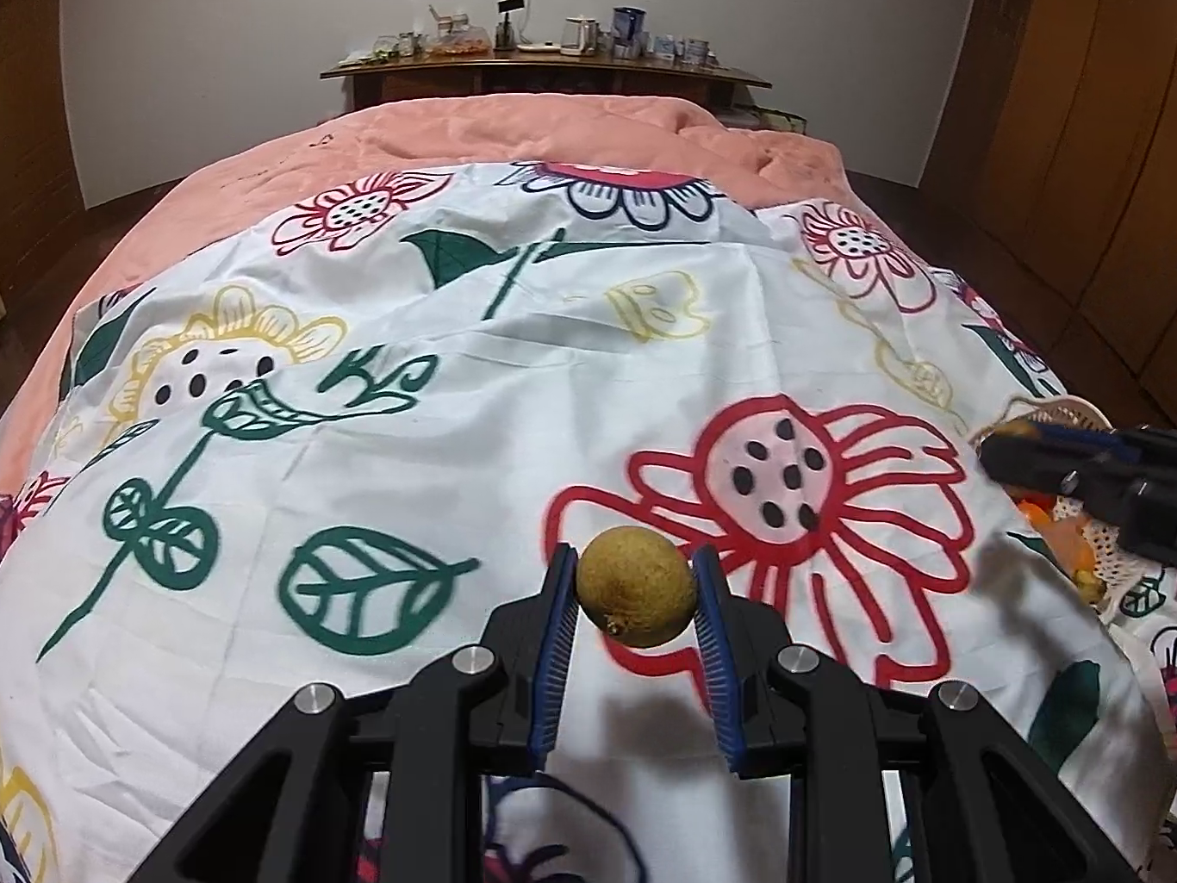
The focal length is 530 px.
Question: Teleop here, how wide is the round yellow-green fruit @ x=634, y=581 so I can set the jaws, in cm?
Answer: 2.8

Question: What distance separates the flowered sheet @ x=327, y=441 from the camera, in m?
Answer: 0.172

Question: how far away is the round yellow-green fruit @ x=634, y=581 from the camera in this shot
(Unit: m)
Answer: 0.107

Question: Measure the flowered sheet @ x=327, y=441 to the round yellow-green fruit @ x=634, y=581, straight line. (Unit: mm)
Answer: 132

